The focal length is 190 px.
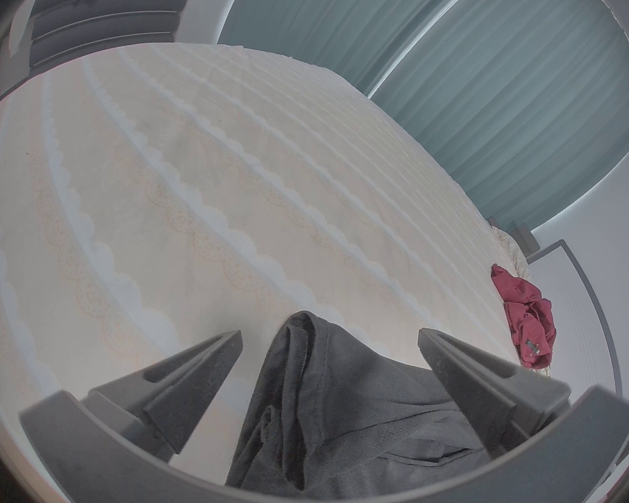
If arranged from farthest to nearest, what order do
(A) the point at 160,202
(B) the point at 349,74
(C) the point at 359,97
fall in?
(B) the point at 349,74 > (C) the point at 359,97 > (A) the point at 160,202

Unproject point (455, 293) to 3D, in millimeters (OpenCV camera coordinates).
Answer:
(235, 74, 272)

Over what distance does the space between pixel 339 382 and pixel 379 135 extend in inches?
23.97

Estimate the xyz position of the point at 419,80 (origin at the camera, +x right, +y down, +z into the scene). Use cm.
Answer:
(67.9, -113.5, 88.1)

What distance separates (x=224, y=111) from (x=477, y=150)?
5.320ft

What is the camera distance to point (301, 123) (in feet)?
0.919

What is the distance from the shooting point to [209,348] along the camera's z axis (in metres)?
0.074

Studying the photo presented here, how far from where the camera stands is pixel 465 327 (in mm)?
242

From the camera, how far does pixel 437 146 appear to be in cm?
112.8

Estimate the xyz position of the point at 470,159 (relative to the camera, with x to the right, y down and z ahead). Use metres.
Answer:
(1.154, -0.677, 1.071)

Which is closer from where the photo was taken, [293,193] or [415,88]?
[293,193]

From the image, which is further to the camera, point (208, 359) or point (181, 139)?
point (181, 139)

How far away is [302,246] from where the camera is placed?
0.166m

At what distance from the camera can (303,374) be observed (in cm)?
10.2

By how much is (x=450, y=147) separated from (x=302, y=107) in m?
1.356

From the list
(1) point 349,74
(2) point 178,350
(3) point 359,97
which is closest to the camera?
(2) point 178,350

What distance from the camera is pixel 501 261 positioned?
26.32 inches

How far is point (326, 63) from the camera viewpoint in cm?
103.2

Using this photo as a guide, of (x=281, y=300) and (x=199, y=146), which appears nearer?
(x=281, y=300)

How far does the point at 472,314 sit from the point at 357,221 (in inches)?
11.19

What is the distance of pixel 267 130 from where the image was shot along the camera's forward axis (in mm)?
225

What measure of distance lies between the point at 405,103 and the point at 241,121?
1394 mm

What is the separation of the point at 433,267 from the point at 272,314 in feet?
0.849
